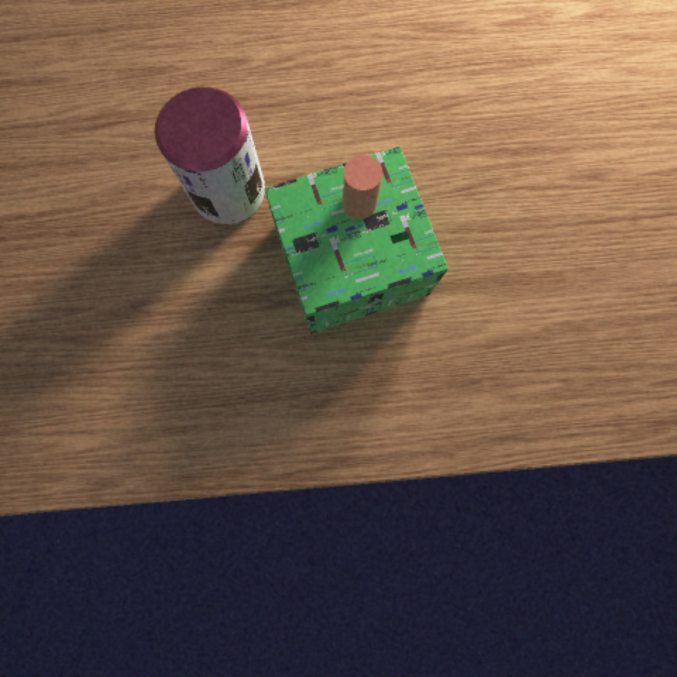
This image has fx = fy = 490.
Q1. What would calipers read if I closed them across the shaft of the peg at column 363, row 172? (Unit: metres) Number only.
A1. 0.028

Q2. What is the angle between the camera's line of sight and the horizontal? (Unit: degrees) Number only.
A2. 80

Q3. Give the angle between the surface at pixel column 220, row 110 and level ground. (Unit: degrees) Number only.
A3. 0

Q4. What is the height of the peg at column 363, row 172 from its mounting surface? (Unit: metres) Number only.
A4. 0.049

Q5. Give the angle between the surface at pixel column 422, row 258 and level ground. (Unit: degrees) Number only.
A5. 0

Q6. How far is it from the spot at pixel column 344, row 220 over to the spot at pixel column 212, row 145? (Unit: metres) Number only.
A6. 0.119

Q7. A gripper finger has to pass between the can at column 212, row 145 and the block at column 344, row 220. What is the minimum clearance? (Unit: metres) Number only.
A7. 0.023

